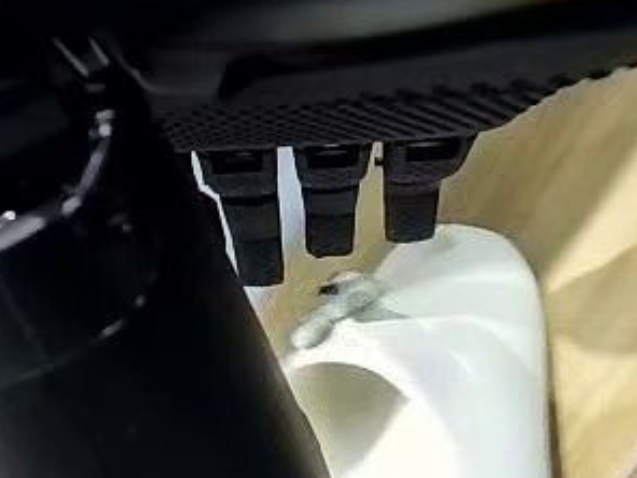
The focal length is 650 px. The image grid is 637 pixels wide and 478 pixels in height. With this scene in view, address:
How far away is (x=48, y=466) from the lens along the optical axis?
6.1 cm

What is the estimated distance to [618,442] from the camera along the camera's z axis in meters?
0.190

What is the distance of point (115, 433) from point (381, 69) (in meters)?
0.043

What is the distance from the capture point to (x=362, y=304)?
201mm

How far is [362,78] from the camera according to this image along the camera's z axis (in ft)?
0.208

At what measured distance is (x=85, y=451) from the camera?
6.2 cm

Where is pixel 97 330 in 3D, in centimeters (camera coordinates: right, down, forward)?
(-2.1, 0.8, 5.9)

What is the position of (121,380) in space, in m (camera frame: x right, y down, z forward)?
(-0.019, 0.014, 0.061)

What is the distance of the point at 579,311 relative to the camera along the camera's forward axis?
20.9 cm

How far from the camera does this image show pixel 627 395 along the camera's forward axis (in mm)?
191

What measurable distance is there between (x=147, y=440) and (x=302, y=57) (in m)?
0.040

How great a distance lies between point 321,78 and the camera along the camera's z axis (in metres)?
0.062

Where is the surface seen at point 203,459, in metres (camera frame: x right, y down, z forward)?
(-0.012, 0.023, 0.067)

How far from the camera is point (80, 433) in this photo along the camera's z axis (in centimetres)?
6.1
